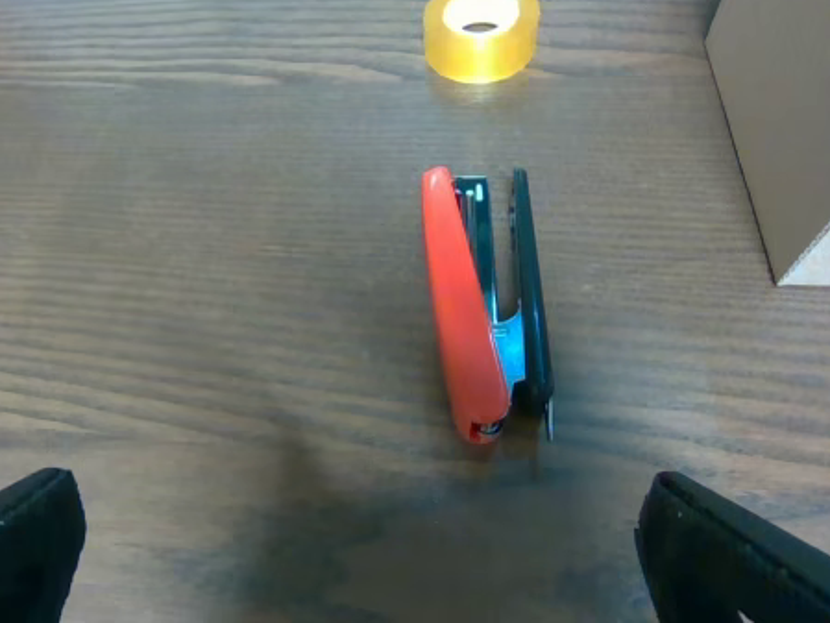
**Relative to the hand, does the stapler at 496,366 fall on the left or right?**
The answer is right.

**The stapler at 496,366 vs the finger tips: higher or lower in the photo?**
The stapler at 496,366 is higher in the photo.

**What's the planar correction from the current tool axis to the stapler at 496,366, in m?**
It's 0.042 meters right and 0.026 meters down in the gripper's frame.

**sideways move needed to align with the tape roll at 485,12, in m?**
That's 0.060 meters right.

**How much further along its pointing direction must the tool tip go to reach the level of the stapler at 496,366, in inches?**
It's 3.1 inches.

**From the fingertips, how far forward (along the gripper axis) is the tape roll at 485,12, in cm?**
23.5 centimeters from the fingertips.

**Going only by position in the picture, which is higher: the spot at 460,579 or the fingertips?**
In the picture, the fingertips appear higher than the spot at 460,579.

